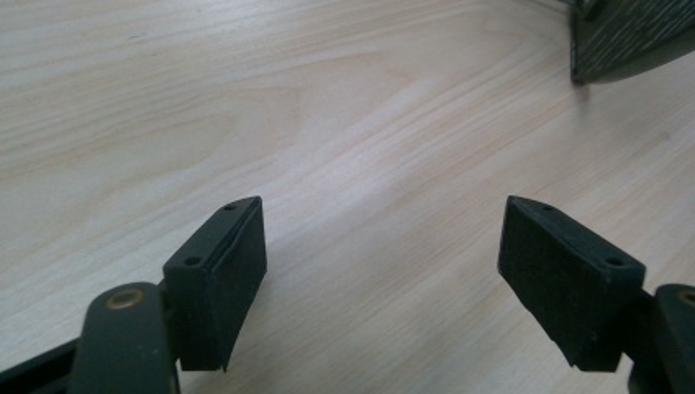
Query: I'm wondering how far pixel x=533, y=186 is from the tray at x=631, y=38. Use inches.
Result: About 3.2 inches, straight-line.
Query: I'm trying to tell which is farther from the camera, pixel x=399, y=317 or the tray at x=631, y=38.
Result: The tray at x=631, y=38, I'd say.
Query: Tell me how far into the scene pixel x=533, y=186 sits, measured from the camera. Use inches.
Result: 6.2 inches, roughly.
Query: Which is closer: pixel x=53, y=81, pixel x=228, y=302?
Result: Pixel x=228, y=302.
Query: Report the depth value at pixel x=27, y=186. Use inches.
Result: Approximately 4.4 inches.
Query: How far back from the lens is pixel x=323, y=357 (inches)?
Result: Roughly 4.5 inches.
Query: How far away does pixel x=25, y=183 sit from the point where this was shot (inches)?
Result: Pixel x=25, y=183 sits about 4.4 inches away.
